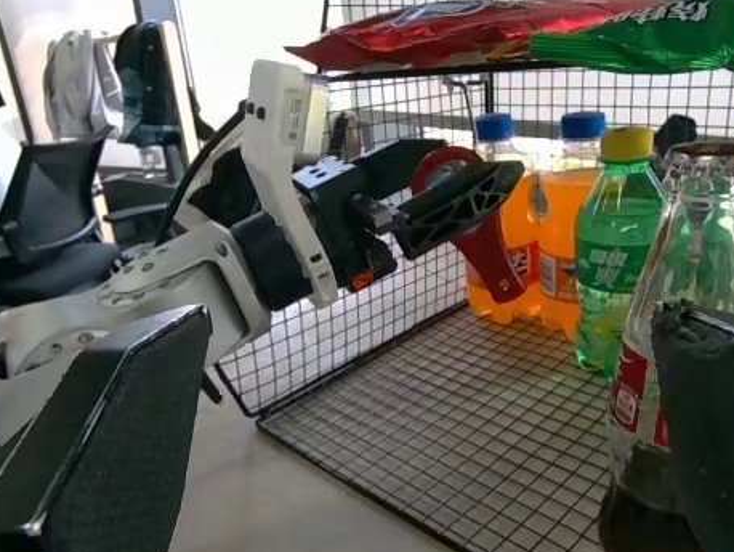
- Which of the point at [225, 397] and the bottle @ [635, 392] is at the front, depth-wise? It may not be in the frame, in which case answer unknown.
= bottle @ [635, 392]
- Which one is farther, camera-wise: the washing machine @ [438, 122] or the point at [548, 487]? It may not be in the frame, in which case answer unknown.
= unknown
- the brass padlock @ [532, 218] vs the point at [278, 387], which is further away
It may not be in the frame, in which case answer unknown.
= unknown
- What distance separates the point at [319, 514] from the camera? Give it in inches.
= 12.7
